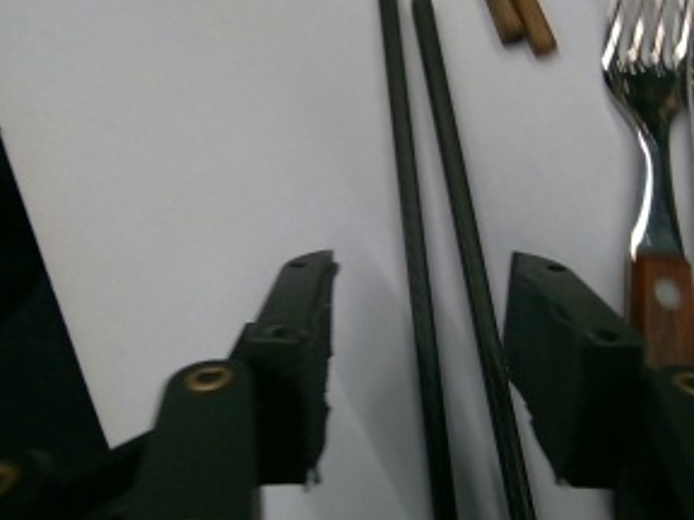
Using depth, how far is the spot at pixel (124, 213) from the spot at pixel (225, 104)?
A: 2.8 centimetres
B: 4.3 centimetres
B
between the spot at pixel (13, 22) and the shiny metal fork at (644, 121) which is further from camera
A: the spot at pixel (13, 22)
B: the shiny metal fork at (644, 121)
A
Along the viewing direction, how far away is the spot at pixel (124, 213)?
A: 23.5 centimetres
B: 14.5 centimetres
B
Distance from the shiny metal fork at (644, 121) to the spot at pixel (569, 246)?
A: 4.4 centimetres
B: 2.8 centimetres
A
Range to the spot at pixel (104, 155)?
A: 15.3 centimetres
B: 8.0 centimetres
A
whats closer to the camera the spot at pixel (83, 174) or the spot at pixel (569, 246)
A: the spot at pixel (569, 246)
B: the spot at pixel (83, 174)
A
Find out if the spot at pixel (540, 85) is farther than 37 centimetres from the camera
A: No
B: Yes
A
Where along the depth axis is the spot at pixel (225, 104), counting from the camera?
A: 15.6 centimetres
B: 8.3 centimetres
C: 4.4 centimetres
A
